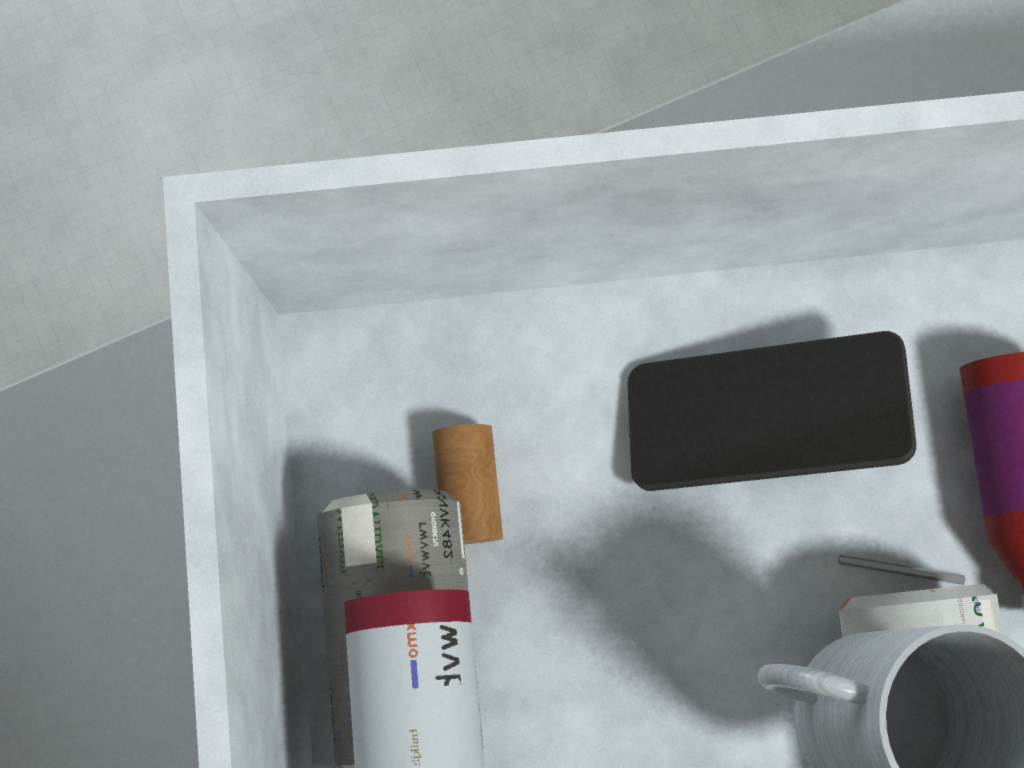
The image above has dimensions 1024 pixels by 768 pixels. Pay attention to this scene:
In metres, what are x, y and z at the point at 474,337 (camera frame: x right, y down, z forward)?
(-0.022, -0.027, 0.822)

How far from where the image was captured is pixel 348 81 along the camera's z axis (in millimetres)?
1643

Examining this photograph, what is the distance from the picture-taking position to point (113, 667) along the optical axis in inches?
31.19

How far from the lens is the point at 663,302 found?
82.5 centimetres

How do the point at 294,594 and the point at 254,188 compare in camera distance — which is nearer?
the point at 254,188

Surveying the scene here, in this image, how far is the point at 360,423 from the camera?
813 millimetres

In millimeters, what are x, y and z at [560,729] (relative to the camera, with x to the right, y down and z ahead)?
(27, 192, 782)

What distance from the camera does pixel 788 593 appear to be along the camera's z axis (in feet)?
2.606

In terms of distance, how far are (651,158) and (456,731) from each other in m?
0.271

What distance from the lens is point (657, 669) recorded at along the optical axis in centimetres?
78.7

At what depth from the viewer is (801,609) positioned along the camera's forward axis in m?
0.793

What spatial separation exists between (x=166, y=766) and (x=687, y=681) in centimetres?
29.3

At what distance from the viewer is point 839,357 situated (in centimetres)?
77.0

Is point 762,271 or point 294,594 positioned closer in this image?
point 294,594

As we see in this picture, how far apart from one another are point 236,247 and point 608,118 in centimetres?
101.1

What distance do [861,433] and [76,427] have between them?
0.444m

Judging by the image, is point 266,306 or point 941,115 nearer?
point 941,115
